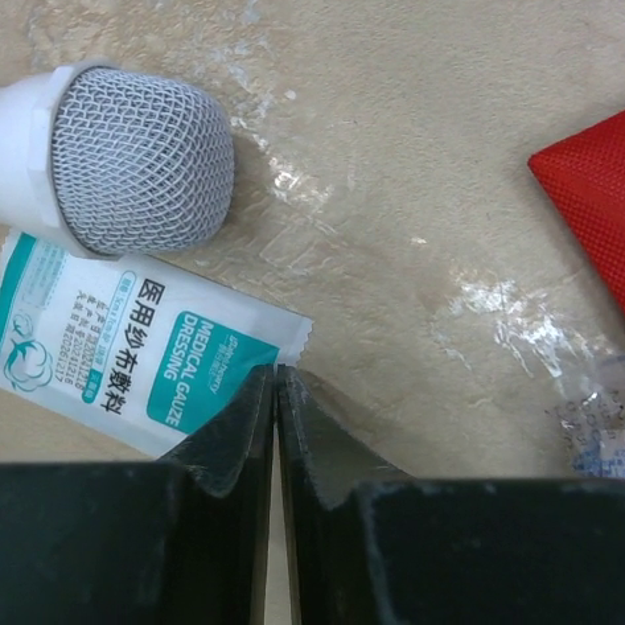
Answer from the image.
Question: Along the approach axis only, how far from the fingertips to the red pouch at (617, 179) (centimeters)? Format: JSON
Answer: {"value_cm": 1.6}

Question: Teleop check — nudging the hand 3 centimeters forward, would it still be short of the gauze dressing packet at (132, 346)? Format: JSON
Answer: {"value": false}

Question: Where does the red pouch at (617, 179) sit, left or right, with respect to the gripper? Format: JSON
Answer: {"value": "right"}

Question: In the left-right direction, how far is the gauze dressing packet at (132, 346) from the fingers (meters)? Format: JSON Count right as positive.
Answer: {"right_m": -0.043}

